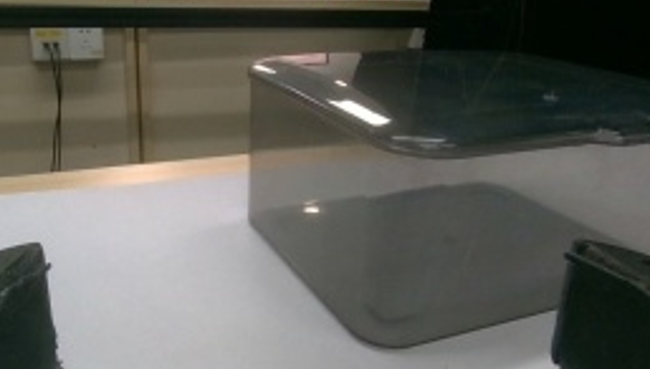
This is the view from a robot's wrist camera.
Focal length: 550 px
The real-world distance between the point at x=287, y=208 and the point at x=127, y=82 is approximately 1.26 m.
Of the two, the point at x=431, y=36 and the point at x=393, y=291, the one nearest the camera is the point at x=393, y=291.
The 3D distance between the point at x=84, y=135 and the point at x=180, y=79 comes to 0.31 m.
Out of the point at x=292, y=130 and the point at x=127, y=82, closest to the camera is the point at x=292, y=130.
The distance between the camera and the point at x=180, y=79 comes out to 1.52 m.
